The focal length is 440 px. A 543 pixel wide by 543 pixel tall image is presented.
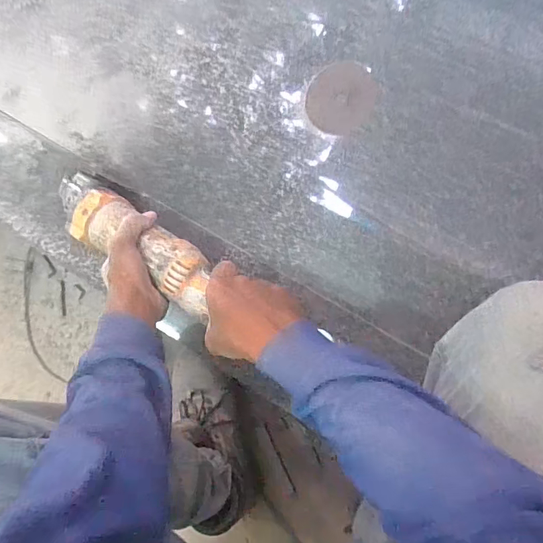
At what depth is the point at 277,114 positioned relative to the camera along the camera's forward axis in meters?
0.541

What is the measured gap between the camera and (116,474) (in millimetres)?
310

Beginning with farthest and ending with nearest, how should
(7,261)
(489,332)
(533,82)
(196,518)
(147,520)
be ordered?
(7,261), (196,518), (533,82), (489,332), (147,520)

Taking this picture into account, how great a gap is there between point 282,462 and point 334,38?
61.0 centimetres

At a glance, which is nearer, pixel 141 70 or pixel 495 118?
pixel 495 118

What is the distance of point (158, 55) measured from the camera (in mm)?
570

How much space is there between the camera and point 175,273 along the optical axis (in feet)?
1.554

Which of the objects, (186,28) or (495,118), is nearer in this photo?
(495,118)

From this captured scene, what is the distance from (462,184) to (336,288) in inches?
7.17

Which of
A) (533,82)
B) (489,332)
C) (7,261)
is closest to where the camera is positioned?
(489,332)

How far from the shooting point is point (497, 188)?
481 millimetres

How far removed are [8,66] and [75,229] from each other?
307 millimetres

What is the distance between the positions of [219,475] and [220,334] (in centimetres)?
26.6

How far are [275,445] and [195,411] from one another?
0.474 feet

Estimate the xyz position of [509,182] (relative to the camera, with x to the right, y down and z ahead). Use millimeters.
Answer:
(257, -97, 478)

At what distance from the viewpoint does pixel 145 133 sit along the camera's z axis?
1.936 feet

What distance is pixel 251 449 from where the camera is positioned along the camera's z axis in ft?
2.344

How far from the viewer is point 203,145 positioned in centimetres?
56.8

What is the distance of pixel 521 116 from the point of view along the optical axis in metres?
0.472

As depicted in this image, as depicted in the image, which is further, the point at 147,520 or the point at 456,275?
the point at 456,275

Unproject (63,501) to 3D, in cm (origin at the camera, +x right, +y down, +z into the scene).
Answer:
(-13.1, 14.4, 27.7)

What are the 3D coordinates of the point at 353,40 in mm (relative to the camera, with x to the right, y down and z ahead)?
(95, -267, 511)

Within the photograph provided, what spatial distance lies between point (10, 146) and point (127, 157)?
0.185 meters
